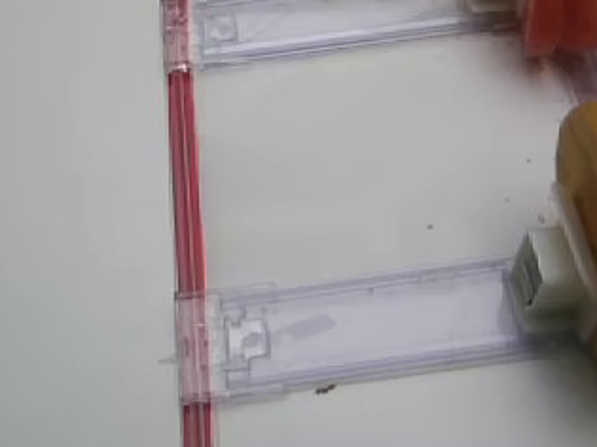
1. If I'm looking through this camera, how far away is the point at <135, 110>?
About 386 millimeters.
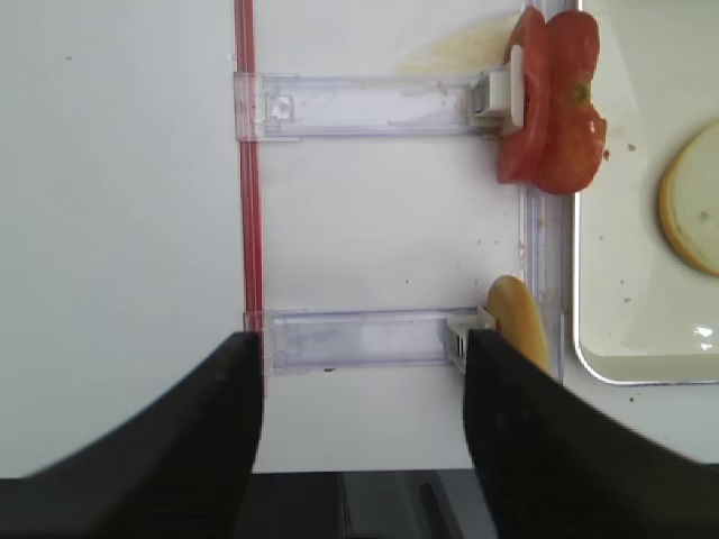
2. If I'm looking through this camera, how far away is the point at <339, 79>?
About 320 millimeters.
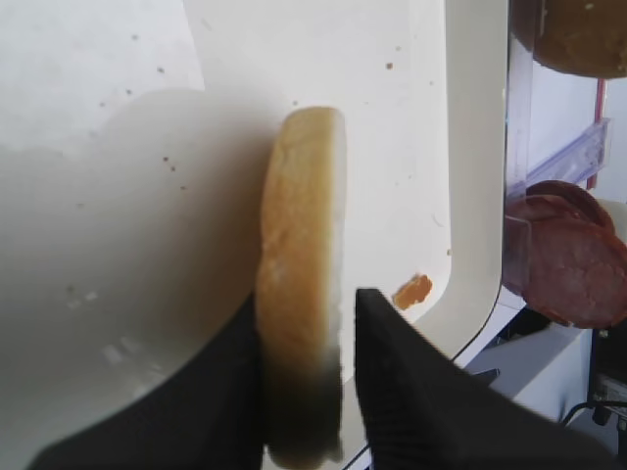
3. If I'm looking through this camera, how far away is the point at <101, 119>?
About 121 millimeters.
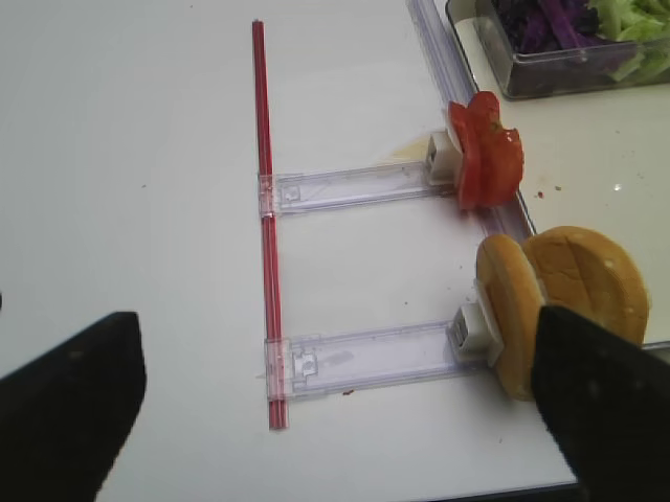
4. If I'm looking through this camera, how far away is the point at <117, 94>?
About 482 millimeters.
